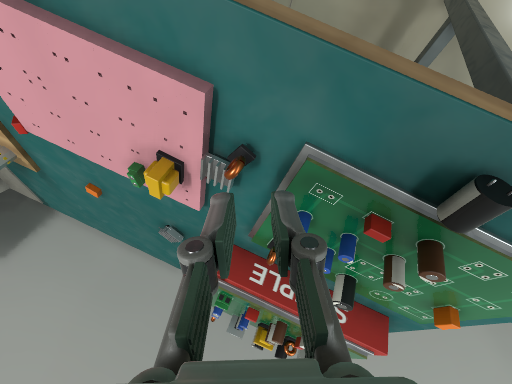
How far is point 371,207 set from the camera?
177mm

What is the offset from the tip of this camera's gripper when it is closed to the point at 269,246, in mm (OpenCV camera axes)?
(17, 46, 143)

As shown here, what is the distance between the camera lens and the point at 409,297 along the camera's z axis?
0.841 feet

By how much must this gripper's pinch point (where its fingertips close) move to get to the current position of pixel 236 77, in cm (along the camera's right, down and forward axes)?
(-1.1, -9.0, 1.5)

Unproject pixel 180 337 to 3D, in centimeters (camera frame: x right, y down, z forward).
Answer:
(-2.2, 4.2, 6.9)

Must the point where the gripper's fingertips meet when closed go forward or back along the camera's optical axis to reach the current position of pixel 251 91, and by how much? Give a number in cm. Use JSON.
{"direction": "forward", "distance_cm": 1.8}

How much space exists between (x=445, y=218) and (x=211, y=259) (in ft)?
0.484

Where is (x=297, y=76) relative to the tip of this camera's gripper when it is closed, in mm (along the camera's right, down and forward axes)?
(25, -83, 1)

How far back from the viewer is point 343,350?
7.1cm

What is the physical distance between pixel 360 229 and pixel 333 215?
0.026m

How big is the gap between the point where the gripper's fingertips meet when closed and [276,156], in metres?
0.072

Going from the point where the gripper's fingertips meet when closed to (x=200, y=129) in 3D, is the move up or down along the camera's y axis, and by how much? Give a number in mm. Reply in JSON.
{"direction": "up", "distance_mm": 64}

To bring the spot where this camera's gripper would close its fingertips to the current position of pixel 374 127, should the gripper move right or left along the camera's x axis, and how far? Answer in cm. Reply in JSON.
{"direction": "right", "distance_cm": 7.2}

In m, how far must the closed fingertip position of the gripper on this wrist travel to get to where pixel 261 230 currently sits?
0.132

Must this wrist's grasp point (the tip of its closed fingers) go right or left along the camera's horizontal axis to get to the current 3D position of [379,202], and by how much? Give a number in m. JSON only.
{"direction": "right", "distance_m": 0.089}

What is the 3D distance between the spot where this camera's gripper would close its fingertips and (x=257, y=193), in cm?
10.1

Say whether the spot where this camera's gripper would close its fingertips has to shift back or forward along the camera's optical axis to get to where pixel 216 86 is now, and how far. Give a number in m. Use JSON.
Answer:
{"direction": "forward", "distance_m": 0.025}

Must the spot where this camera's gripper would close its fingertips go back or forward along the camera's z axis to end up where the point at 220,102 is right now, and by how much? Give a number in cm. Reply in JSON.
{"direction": "forward", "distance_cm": 3.4}

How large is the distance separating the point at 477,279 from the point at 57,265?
2.438ft

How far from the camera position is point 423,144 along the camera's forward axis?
5.46 inches
